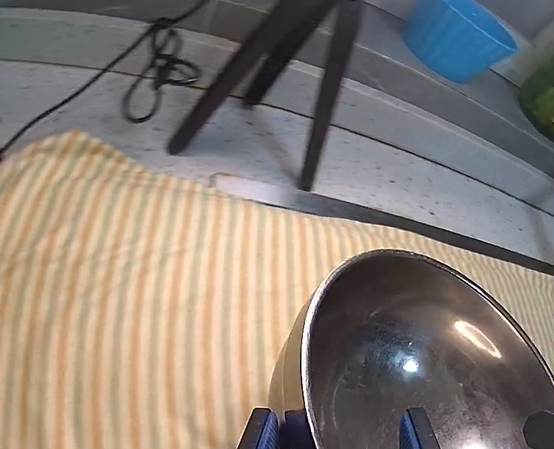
Could you check if the blue ribbed tub is closer to the camera than 0.16 m? Return a boolean. Answer: false
Tell me the distance between the camera and the spot at <44, 144>. Answer: Around 0.232 m.
Determine the additional camera distance of the spot at <374, 4> over the striped cloth at pixel <108, 301>. Answer: It's 0.214 m deeper.
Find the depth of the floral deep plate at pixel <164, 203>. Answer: No floral deep plate in view, so I can't say.
